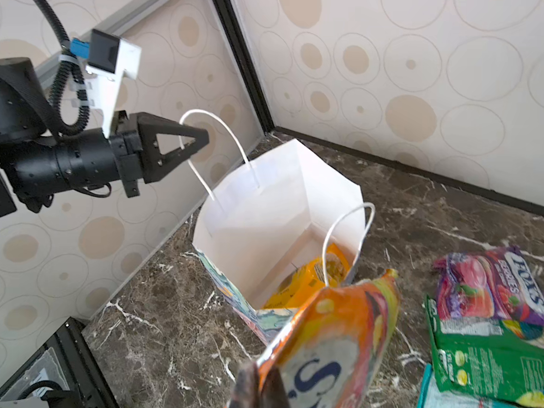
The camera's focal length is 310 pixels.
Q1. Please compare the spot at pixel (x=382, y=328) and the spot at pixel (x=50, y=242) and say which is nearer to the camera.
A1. spot at pixel (x=382, y=328)

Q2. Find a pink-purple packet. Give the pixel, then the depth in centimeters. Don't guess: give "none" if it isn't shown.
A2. (x=498, y=287), 45.5 cm

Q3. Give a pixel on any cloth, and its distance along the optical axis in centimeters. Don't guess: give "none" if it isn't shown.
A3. none

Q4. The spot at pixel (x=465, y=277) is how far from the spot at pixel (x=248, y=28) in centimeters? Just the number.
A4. 68.5

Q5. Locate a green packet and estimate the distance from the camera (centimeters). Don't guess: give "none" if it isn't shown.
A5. (x=498, y=358), 41.5 cm

